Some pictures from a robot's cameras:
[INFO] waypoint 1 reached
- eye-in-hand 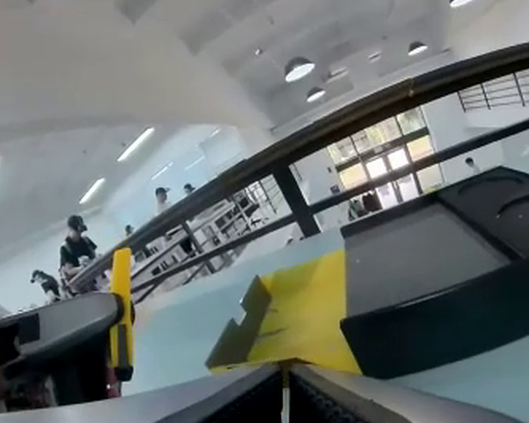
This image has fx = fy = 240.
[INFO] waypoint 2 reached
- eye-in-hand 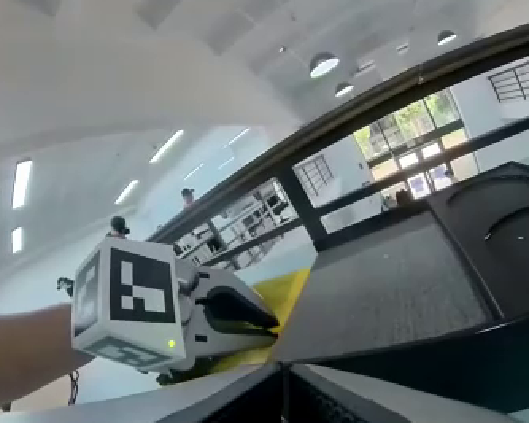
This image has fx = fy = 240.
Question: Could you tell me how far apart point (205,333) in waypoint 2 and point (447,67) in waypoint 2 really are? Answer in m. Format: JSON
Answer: {"result_m": 0.72}

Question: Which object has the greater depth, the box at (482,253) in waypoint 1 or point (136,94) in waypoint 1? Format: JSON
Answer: {"result": "point (136,94) in waypoint 1"}

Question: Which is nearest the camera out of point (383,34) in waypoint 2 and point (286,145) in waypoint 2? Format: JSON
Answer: {"result": "point (286,145) in waypoint 2"}

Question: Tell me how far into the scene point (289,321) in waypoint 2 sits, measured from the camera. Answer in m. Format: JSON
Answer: {"result_m": 0.18}

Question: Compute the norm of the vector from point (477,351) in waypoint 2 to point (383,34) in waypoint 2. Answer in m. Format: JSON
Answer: {"result_m": 6.56}

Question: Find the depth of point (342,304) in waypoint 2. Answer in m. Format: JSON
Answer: {"result_m": 0.17}

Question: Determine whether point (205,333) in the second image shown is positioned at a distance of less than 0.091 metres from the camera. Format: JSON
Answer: {"result": false}

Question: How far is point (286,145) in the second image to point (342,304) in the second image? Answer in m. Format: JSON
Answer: {"result_m": 0.57}

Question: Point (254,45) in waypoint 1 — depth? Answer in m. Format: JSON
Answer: {"result_m": 4.37}

